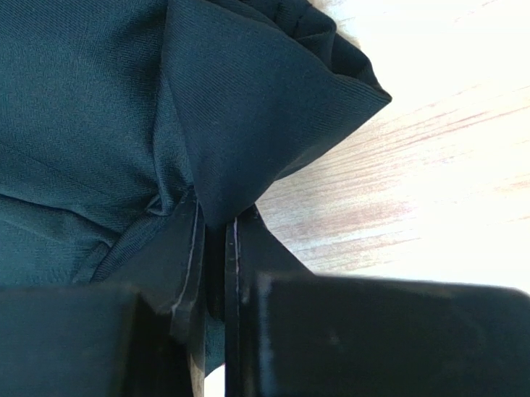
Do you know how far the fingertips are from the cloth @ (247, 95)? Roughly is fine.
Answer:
Around 2 inches to the cloth @ (247, 95).
